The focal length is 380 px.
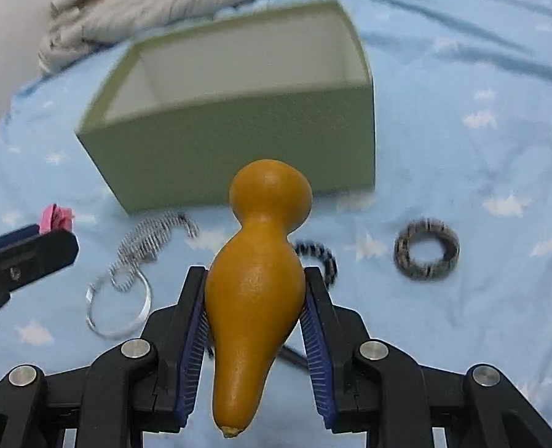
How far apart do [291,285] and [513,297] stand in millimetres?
208

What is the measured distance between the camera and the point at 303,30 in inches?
14.85

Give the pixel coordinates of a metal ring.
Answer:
(118, 303)

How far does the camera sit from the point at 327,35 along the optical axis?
38.1 centimetres

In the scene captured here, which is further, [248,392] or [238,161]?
[238,161]

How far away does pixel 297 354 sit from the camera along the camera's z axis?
233 millimetres

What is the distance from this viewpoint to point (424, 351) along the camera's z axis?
0.22 meters

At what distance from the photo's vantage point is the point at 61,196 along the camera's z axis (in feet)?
1.34

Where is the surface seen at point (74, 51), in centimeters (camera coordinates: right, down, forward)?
(-45.7, -38.4, 70.8)

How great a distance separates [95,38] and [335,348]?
0.88 meters

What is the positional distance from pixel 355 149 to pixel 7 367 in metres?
0.36

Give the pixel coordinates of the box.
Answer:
[247, 134]

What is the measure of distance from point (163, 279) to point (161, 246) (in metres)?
0.04

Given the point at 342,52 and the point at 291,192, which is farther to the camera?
the point at 342,52

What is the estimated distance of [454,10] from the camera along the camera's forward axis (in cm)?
50.5

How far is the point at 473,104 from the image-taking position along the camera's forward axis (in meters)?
0.36

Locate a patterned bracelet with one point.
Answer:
[428,251]

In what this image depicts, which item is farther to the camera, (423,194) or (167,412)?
(423,194)

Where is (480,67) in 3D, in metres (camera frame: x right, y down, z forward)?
(0.261, -0.187, 0.395)

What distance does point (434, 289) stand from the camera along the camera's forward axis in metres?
0.25
